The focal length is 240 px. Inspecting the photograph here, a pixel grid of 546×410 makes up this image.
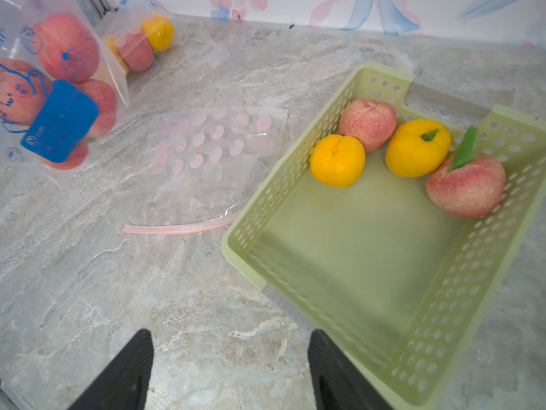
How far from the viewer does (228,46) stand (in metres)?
0.499

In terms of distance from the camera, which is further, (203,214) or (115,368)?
(203,214)

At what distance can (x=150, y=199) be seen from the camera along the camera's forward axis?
371 mm

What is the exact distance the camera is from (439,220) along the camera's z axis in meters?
0.346

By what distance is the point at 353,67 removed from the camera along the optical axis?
45.8 cm

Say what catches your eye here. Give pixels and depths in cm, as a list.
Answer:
- green basket [280, 191]: 32.7 cm
- empty pink-dotted bag [209, 158]: 39.6 cm

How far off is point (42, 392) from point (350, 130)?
52.6 cm

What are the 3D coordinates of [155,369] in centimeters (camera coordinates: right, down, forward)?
(-14.9, 19.3, 28.3)

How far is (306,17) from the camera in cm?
51.1

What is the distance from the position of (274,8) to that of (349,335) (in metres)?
0.571

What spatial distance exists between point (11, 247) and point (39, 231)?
56mm

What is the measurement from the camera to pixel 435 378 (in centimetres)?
21.4

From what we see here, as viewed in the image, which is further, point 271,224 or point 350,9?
point 350,9

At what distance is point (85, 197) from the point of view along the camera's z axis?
1.238ft

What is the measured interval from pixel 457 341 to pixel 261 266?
19.5 cm

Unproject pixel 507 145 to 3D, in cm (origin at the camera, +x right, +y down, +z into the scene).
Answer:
(25.2, -6.1, 31.5)

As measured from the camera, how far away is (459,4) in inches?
17.20

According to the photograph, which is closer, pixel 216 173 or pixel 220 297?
pixel 220 297
